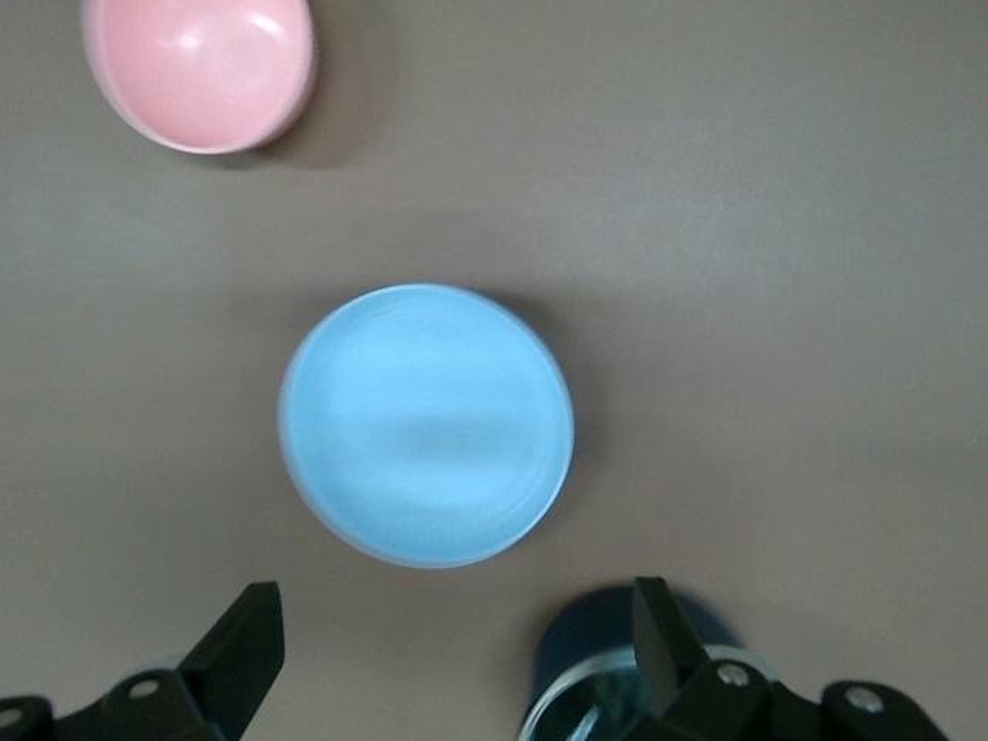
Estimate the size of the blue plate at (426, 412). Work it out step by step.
Physical size: about 19.9 cm
Edge pixels: (362, 296), (491, 555)
Size in the image = sqrt((491 - 362)^2 + (555 - 296)^2) = 289 px
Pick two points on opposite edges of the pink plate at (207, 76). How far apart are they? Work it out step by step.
Physical size: about 13.4 cm
Edge pixels: (96, 77), (312, 77)
Size in the image = 312 - 96 = 216 px
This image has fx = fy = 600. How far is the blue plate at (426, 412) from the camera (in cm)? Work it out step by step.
Distance = focal length * physical size / size in the image = 600 * 19.9 / 289 = 41.3 cm
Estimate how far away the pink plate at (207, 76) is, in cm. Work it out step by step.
Distance = focal length * physical size / size in the image = 600 * 13.4 / 216 = 37.2 cm
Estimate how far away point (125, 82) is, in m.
0.377
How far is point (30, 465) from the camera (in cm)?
47.9
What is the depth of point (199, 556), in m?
0.473
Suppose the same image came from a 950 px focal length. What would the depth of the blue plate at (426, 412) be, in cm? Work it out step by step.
Distance = focal length * physical size / size in the image = 950 * 19.9 / 289 = 65.4 cm
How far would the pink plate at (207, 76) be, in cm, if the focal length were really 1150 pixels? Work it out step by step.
Distance = focal length * physical size / size in the image = 1150 * 13.4 / 216 = 71.3 cm
